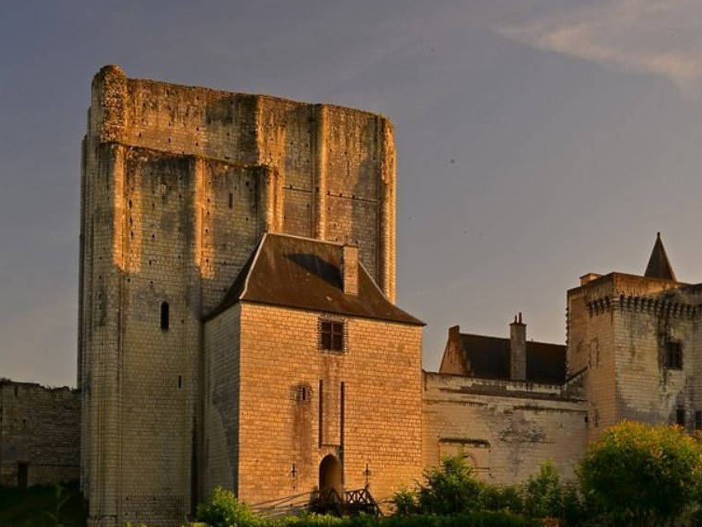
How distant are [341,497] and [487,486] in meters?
4.35

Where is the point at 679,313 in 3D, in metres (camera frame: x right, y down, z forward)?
(11.94, 1.84, 48.77)

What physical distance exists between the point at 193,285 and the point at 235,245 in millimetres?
2061

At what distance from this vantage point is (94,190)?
42933mm

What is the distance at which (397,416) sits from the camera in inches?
1624

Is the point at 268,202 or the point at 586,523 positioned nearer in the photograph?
the point at 586,523

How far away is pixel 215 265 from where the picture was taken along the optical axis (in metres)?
43.3

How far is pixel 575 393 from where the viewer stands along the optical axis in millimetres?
48220

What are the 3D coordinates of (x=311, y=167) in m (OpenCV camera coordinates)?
(-1.37, -3.36, 47.43)

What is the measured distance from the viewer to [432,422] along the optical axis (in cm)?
4437

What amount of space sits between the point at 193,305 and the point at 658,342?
670 inches

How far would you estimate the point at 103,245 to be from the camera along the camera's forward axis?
42.0 metres

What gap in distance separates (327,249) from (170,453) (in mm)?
8059

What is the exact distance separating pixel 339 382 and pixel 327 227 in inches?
336

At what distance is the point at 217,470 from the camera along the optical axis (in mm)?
39731

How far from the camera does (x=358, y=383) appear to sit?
133ft

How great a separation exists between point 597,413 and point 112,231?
18108mm

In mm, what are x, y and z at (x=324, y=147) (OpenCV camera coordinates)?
(-913, -4057, 47558)

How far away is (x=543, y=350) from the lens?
51.8m
